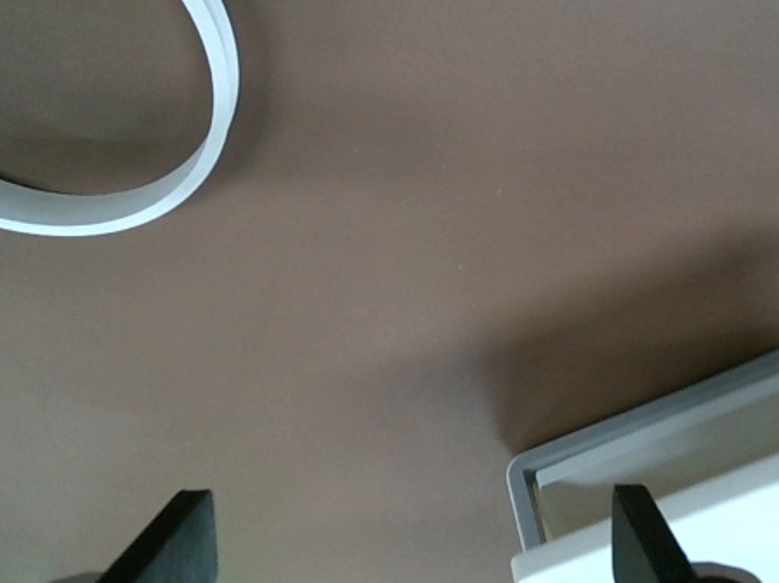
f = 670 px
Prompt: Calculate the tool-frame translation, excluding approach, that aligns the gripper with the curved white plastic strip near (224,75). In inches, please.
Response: 3.5 to the left, then 4.9 up

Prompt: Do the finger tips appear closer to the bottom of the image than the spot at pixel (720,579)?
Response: no

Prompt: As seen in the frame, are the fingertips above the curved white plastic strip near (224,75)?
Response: no

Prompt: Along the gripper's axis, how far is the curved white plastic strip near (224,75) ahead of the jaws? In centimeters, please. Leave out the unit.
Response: 12.8

